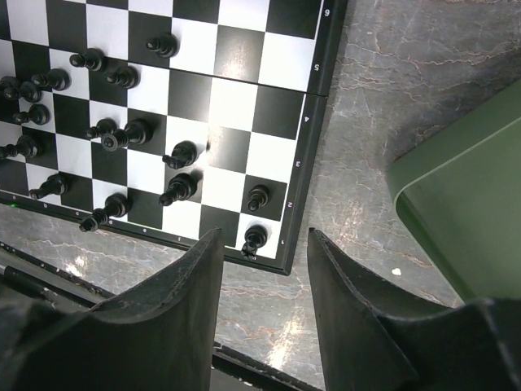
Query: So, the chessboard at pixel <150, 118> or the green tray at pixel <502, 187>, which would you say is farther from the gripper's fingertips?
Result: green tray
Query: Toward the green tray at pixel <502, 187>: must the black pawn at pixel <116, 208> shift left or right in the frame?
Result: right
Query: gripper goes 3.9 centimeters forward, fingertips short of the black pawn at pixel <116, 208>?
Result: Yes.
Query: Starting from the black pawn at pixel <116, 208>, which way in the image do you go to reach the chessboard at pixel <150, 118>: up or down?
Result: up
